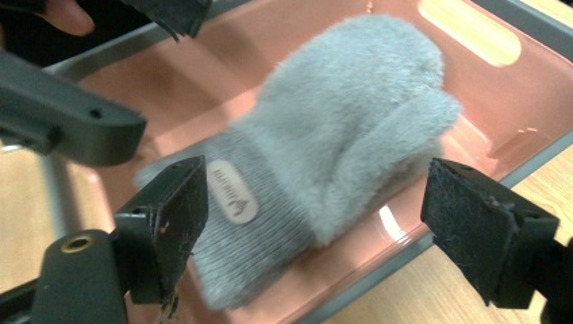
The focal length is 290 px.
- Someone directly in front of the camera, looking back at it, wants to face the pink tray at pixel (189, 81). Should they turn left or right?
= right
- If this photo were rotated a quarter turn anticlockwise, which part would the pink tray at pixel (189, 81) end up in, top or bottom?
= bottom
